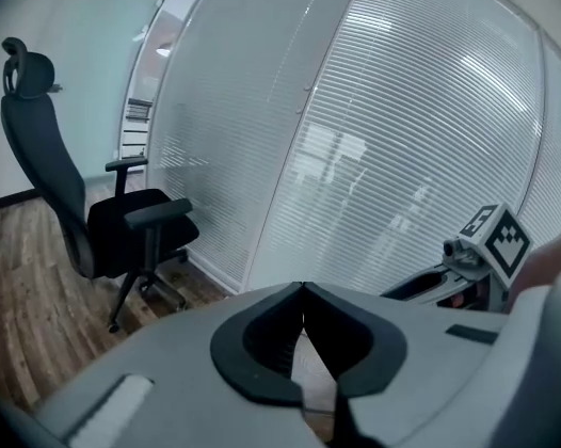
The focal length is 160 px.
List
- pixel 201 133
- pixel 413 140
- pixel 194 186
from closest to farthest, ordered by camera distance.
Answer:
pixel 413 140 < pixel 201 133 < pixel 194 186

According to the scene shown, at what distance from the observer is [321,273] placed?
74.3 cm

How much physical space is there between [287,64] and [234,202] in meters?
0.695

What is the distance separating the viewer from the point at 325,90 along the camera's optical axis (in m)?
0.479

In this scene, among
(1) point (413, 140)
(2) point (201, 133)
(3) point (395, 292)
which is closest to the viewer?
(3) point (395, 292)

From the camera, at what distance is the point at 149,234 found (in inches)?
19.57

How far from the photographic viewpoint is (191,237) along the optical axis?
2.475 ft

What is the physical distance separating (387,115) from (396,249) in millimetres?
536

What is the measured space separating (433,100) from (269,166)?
72.8 centimetres

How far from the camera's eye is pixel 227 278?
104.1 centimetres

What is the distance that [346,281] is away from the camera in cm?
70.7

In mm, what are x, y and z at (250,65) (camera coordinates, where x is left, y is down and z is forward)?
(165, -731, 544)

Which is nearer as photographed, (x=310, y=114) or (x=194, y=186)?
(x=310, y=114)

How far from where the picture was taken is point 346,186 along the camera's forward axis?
0.580m

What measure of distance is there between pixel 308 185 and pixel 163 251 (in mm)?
681

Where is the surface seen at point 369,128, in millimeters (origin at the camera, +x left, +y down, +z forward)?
(-326, -350, 475)

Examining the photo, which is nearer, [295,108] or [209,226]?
[295,108]

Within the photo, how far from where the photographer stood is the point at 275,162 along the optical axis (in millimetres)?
657

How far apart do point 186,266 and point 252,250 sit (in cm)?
60.3

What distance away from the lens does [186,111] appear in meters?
0.762

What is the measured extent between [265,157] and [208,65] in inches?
26.29

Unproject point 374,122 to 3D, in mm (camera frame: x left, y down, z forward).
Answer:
(-343, -372, 459)

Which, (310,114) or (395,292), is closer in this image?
(395,292)
